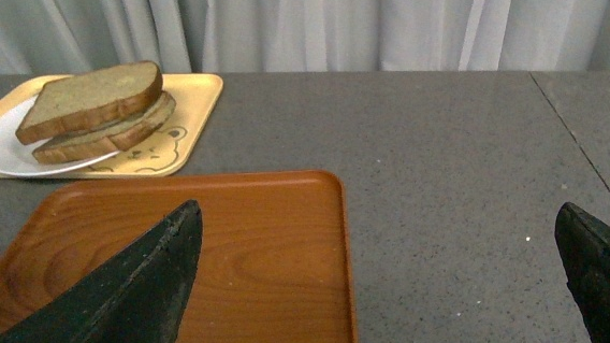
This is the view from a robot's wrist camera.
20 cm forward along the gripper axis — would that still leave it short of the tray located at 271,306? no
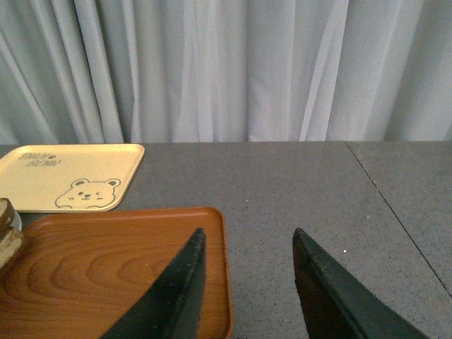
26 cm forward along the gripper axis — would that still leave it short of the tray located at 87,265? no
